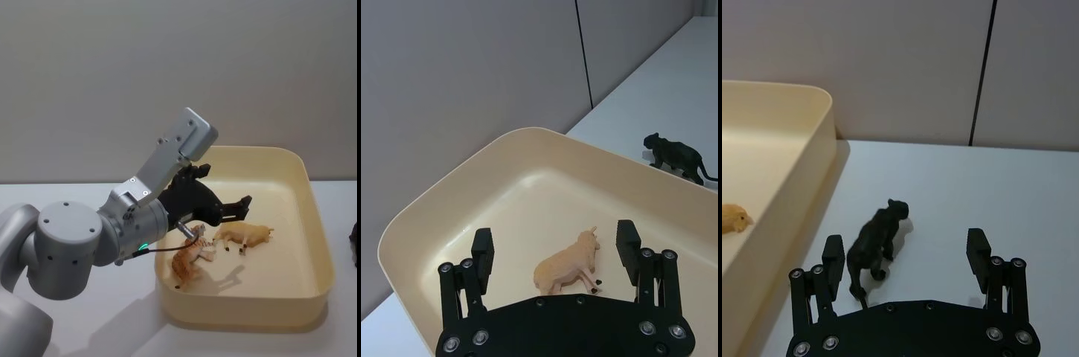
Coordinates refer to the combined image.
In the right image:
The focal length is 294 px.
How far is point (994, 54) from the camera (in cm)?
31.3
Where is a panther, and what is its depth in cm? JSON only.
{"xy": [873, 248], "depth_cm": 22.7}
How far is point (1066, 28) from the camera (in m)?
0.287
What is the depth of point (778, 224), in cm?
23.8
